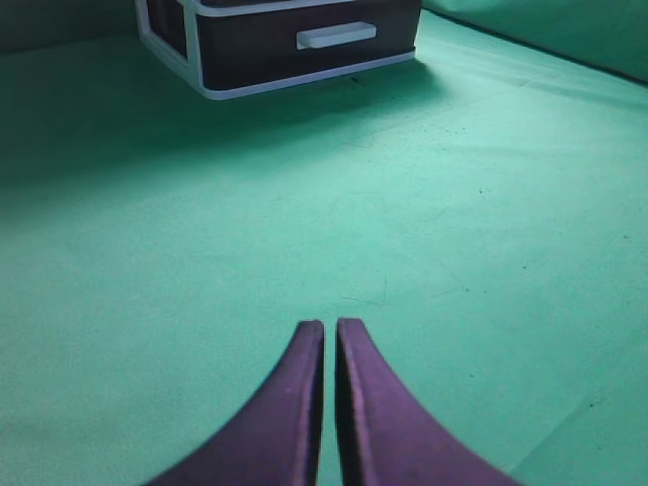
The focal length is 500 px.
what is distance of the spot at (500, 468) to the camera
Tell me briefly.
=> 26.3 cm or so.
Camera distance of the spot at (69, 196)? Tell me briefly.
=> 41.6 cm, roughly.
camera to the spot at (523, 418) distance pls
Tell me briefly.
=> It's roughly 28.6 cm from the lens.
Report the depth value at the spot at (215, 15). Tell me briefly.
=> Around 52.7 cm.
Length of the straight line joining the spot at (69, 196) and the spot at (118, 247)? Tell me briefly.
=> Approximately 8.3 cm.
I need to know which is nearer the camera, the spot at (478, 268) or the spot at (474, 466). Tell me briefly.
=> The spot at (474, 466), by the look of it.
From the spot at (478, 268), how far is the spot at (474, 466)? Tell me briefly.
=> Straight line: 33.1 cm.
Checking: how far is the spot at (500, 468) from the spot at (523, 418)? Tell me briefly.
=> Around 3.6 cm.
